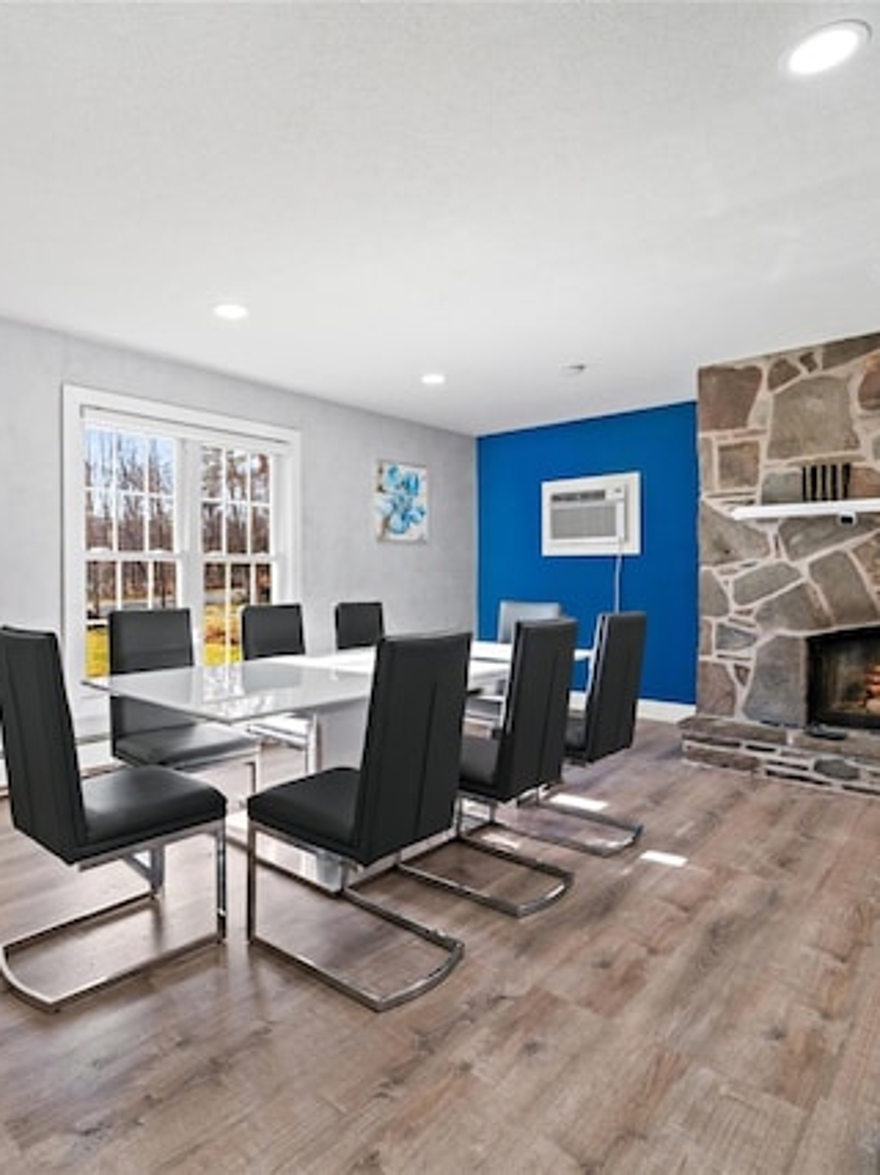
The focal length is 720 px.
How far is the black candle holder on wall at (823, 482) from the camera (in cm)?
409.4
